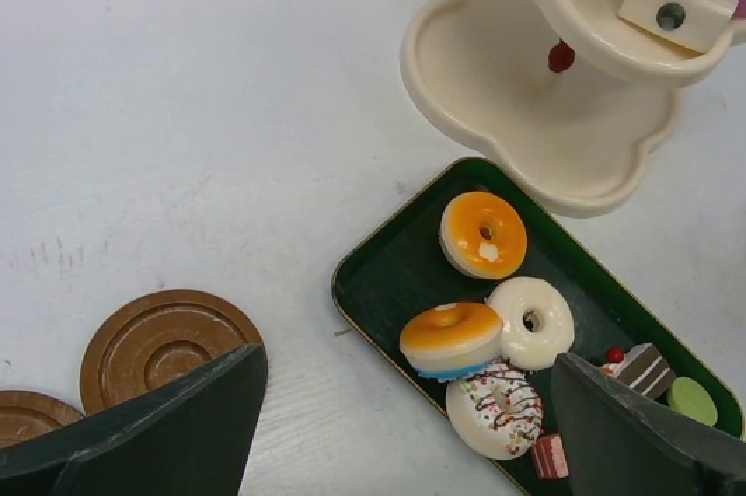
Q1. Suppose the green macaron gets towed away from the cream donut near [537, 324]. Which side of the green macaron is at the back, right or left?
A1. Left.

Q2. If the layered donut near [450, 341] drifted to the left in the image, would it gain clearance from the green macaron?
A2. Yes.

